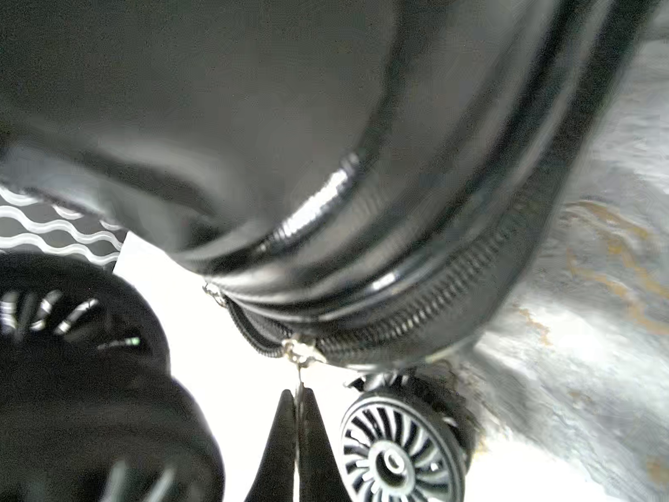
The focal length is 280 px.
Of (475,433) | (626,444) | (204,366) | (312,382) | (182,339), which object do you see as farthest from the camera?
(182,339)

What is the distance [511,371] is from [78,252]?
2.537ft

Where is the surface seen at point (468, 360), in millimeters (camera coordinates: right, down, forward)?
(67, 52, 153)

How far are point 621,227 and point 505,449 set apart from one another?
0.103 metres

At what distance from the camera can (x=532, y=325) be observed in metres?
0.142

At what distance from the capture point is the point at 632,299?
12.6 cm

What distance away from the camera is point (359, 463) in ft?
0.491

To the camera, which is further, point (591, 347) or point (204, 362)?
point (204, 362)

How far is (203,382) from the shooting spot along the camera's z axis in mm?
282

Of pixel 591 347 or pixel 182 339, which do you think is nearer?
pixel 591 347

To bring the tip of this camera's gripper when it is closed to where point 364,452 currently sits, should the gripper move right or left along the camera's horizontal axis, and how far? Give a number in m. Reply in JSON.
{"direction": "right", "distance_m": 0.025}

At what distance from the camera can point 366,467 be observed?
147 millimetres

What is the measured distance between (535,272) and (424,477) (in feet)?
0.336

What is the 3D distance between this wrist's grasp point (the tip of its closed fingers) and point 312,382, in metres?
0.116

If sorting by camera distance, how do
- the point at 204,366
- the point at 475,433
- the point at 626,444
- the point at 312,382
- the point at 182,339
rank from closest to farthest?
the point at 626,444 → the point at 475,433 → the point at 312,382 → the point at 204,366 → the point at 182,339

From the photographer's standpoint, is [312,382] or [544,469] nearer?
[544,469]

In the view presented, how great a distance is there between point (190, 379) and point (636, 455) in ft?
1.084

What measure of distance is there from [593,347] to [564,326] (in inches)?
0.42

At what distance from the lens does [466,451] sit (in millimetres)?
145

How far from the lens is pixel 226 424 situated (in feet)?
0.814

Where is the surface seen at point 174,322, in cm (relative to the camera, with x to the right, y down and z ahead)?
(-21.1, 8.7, 34.8)

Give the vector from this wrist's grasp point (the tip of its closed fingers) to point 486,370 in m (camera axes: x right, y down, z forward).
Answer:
(0.084, 0.005, 0.053)

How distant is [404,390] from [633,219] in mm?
119

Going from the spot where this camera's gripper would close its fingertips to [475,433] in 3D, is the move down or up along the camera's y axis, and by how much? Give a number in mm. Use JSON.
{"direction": "down", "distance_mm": 32}

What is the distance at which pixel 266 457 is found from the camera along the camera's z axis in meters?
0.066

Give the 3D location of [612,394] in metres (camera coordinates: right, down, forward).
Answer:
(0.108, 0.052, 0.123)

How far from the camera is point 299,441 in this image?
7.3cm
